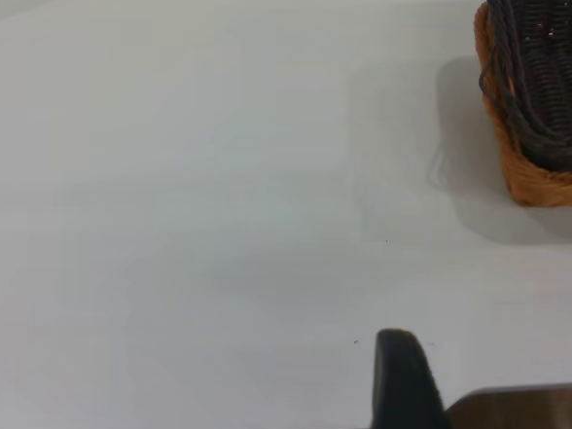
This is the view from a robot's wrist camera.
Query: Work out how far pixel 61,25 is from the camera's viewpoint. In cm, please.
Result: 65.0 centimetres
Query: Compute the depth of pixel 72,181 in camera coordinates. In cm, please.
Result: 55.6 centimetres
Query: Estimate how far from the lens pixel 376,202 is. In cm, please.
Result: 54.2 centimetres
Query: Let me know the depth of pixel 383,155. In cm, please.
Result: 56.6 centimetres
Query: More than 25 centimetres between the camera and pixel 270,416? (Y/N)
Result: Y
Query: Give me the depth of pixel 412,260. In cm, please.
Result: 51.4 centimetres
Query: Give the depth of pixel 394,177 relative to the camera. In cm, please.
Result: 55.4 centimetres
